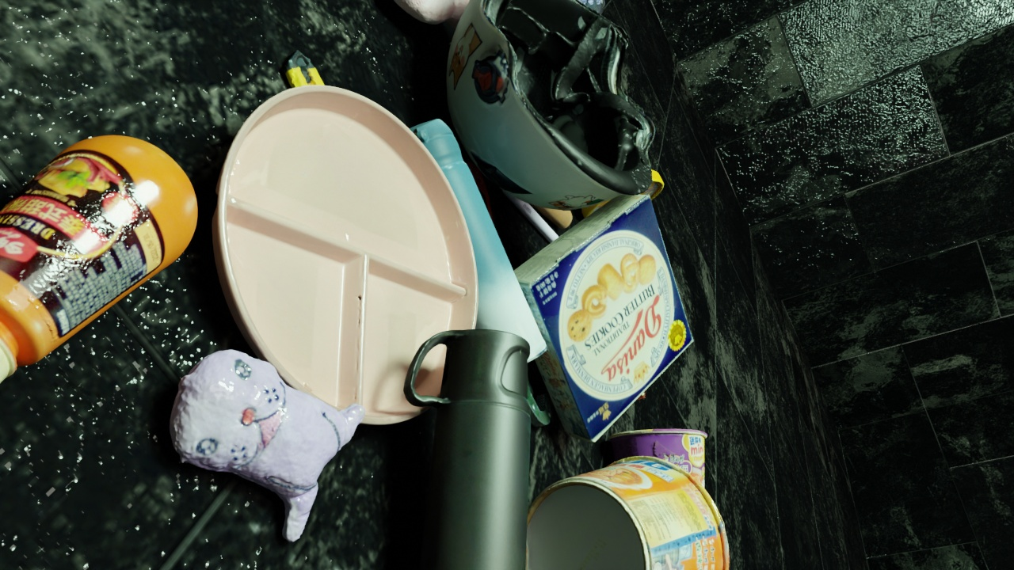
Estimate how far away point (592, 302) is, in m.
0.700
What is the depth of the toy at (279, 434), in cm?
38.2
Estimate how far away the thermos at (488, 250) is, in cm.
62.0
